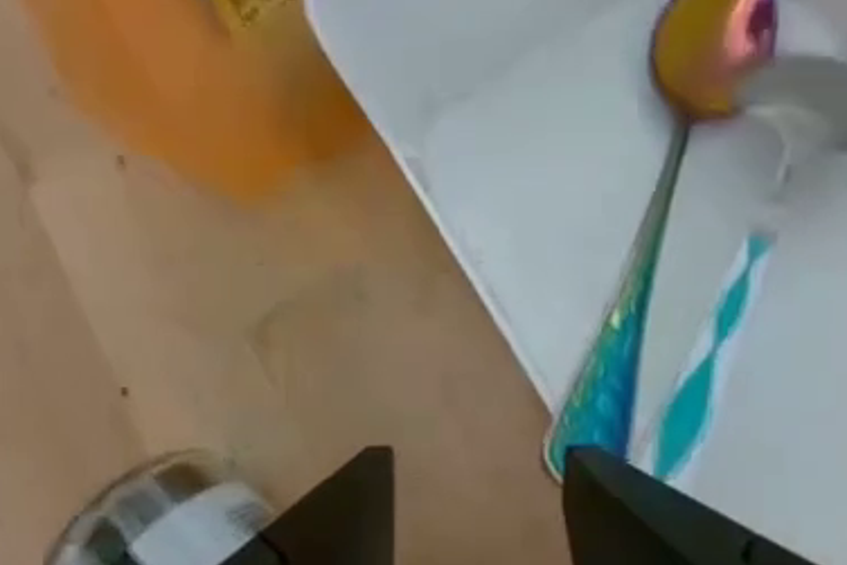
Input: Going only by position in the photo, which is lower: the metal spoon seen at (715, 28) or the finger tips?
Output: The finger tips
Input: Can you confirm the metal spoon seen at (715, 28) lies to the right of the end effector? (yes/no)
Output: Yes
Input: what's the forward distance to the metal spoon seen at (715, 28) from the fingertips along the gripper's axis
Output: 122mm
